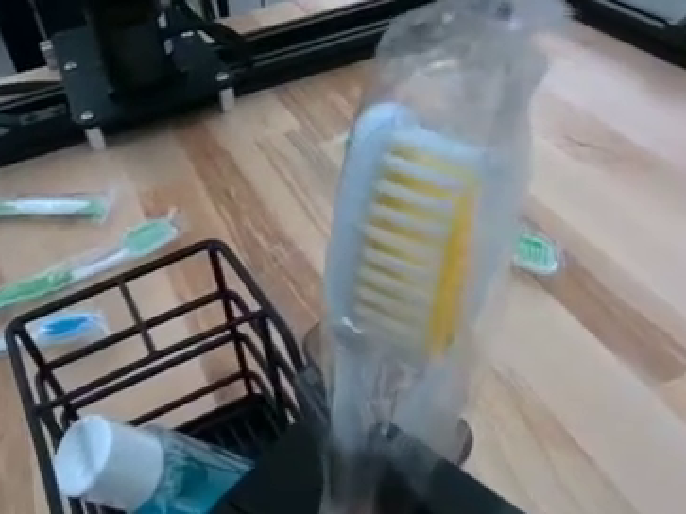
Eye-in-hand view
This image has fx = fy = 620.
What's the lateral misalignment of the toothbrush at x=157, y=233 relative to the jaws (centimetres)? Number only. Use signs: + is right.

-8.7

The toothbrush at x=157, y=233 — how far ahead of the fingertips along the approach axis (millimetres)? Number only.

268

